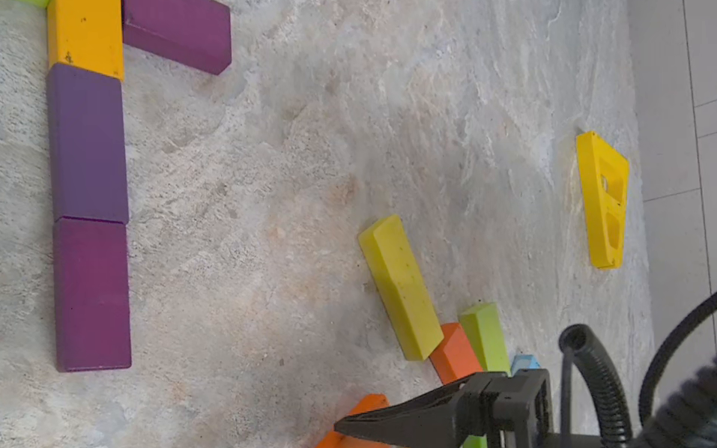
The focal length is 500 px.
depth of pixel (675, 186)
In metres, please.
Looks like 0.797 m.
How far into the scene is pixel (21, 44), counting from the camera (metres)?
Approximately 0.198 m.
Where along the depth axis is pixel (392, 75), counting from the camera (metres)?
Estimated at 0.392 m.
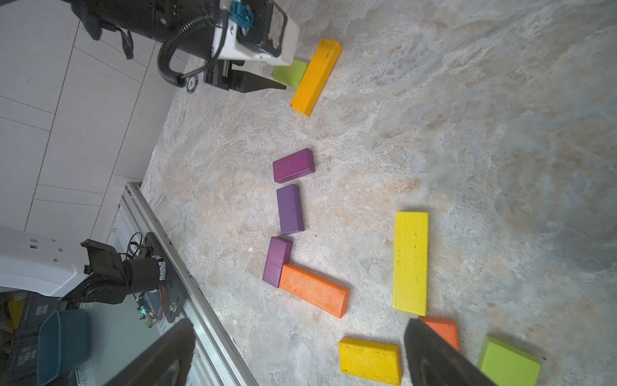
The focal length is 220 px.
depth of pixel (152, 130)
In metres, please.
Looks like 0.609 m.
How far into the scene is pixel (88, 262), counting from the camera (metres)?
Approximately 0.376 m.
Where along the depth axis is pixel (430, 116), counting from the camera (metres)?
Estimated at 0.230 m.
